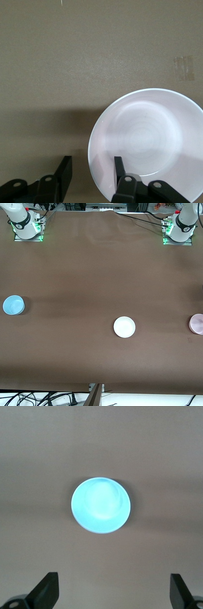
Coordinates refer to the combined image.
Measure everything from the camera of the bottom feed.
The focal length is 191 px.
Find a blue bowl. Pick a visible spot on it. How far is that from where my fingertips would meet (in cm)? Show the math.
Where the fingertips would meet: pixel (115, 577), depth ~ 16.4 cm
Blue bowl: pixel (100, 505), depth ~ 42.8 cm
Ahead = object depth - fingertip depth = 42.8 - 16.4 = 26.4 cm
Right of the fingertips ~ -5.1 cm
Down from the fingertips ~ -6.6 cm
Distance = sqrt(ahead**2 + right**2 + down**2) = sqrt(26.4**2 + (-5.1)**2 + (-6.6)**2) = 27.7 cm
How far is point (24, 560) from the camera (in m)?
0.48
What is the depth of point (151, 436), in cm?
38.1
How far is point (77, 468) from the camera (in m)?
0.40
